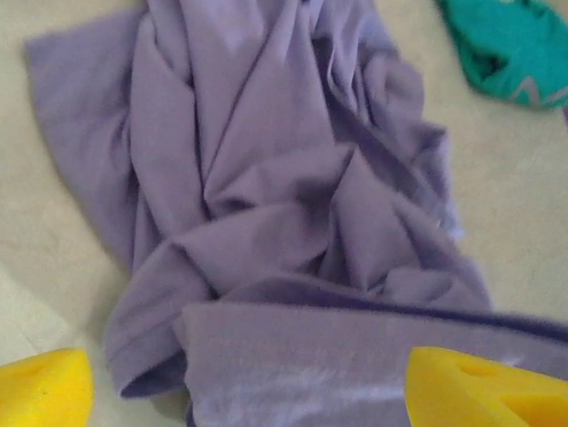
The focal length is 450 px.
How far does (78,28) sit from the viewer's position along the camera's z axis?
0.235 metres

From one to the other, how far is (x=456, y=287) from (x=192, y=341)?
13.4cm

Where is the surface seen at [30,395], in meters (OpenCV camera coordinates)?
(-0.040, 0.029, 0.068)

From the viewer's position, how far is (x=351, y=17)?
0.342 m

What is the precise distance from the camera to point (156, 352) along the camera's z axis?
199mm

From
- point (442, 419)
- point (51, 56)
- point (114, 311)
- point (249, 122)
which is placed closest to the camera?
point (442, 419)

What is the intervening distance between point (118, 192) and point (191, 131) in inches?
2.03

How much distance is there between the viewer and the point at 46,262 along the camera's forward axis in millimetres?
210

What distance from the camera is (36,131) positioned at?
222 millimetres

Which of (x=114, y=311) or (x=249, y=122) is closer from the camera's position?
(x=114, y=311)

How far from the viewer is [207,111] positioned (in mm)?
249

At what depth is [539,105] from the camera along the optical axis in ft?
1.880

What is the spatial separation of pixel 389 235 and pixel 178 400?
142mm

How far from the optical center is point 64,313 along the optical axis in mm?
210

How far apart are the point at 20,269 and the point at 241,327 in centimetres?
11.5

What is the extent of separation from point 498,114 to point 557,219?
0.144 meters

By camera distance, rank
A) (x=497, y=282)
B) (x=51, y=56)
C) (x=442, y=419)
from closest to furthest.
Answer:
1. (x=442, y=419)
2. (x=51, y=56)
3. (x=497, y=282)

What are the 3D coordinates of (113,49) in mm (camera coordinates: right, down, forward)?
(-95, -91, 240)

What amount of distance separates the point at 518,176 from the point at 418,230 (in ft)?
1.098

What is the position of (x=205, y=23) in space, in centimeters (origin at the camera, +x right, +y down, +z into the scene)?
(-4.5, -10.9, 25.1)

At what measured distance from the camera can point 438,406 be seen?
83 mm

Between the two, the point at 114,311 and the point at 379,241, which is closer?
the point at 114,311
